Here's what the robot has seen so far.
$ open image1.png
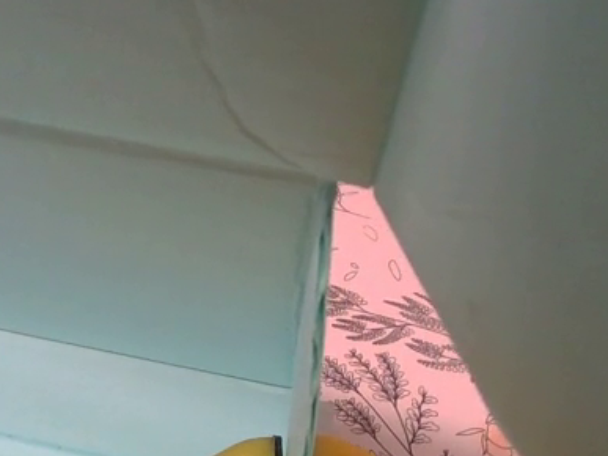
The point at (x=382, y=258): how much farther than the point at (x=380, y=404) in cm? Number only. 6.1
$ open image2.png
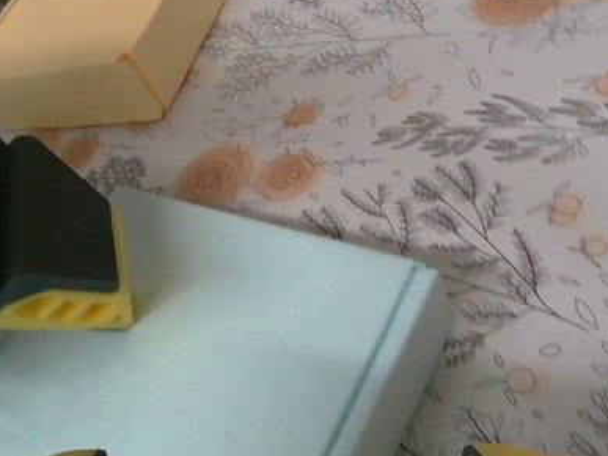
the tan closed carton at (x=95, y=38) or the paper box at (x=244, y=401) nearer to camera paper box
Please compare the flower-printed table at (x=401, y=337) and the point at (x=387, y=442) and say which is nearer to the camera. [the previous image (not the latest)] point at (x=387, y=442)
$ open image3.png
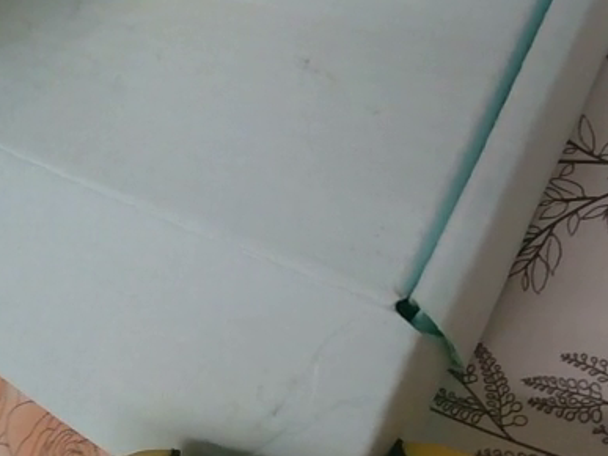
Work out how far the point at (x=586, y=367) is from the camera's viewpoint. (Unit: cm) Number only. 10.7
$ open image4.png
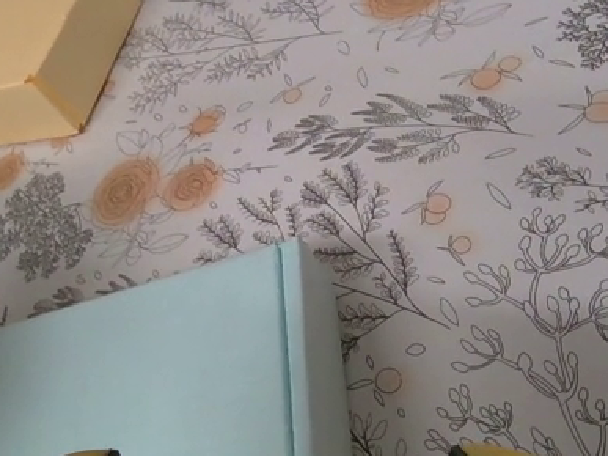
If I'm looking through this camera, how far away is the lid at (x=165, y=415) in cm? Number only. 18.5
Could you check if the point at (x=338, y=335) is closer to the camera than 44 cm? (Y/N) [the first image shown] Y
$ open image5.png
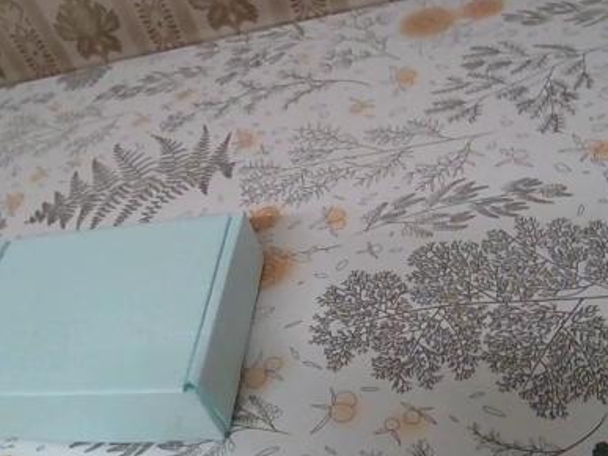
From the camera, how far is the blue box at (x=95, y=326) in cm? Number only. 28.5
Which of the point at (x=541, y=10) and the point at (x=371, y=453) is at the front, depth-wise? point at (x=371, y=453)
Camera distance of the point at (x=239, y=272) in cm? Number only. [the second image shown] 20.8
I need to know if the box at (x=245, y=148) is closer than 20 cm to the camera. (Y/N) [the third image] Y
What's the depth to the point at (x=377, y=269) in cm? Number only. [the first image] 24.9
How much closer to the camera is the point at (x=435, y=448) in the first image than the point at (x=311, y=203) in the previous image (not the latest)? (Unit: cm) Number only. 7.4
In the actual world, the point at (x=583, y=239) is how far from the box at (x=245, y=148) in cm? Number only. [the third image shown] 6.5
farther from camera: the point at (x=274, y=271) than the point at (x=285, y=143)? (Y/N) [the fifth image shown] N
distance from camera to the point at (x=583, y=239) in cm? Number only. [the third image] 11.5
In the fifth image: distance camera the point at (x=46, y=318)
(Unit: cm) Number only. 29.8
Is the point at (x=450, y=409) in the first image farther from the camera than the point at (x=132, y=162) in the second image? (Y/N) N
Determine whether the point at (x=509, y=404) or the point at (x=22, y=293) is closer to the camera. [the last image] point at (x=509, y=404)
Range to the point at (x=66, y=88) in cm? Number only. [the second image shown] 34.5
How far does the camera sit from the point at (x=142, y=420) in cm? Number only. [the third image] 9.8
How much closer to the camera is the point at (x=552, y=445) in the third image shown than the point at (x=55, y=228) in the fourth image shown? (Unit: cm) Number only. 21.4
